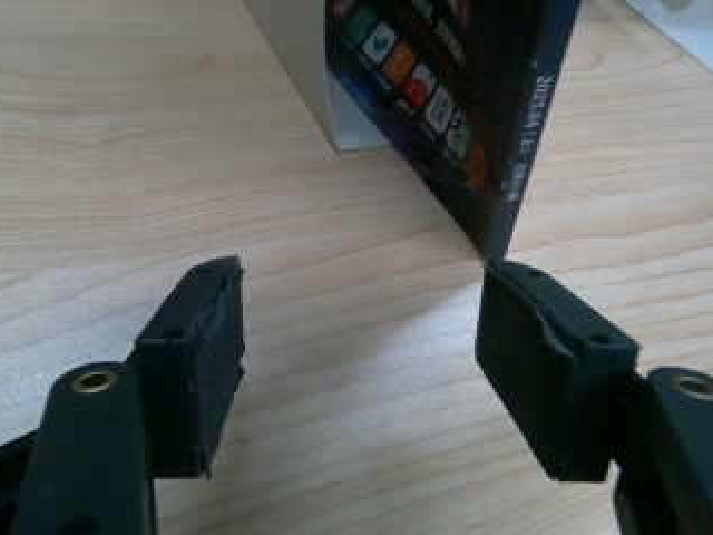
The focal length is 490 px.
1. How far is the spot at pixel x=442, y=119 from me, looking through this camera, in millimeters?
Looks like 153 mm.
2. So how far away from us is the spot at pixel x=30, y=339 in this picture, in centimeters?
Roughly 10.9 cm.
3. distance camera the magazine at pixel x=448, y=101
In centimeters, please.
It's about 14.8 cm away.
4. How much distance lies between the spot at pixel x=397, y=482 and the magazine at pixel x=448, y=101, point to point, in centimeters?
I'd say 10.7 cm.
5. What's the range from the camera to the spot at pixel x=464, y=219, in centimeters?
Close to 15.8 cm.
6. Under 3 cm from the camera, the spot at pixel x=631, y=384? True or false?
False
